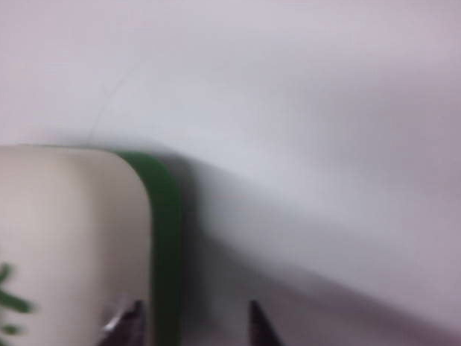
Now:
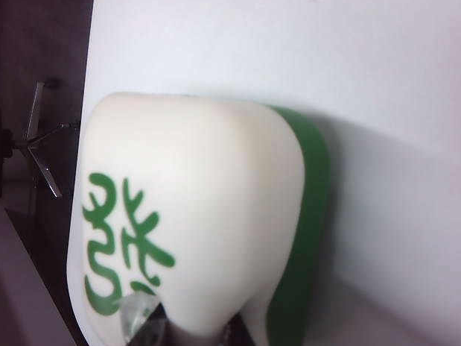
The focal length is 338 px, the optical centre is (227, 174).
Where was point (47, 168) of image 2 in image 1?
out of view
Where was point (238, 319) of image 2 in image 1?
on the gripper
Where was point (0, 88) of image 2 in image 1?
out of view
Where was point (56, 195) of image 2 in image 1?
out of view
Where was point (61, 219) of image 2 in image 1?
out of view
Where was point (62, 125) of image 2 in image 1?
out of view
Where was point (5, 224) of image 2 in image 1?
out of view
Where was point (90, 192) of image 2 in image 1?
out of view
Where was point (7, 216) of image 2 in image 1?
out of view
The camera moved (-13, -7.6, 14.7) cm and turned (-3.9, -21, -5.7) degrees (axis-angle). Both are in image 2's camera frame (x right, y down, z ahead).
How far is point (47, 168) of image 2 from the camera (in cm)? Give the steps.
Same point in image 1: out of view, so can't triangulate
Depth: about 186.5 cm
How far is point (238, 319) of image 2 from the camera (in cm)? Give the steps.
Same point in image 1: it moves with the camera, so can't triangulate
Depth: about 8.7 cm
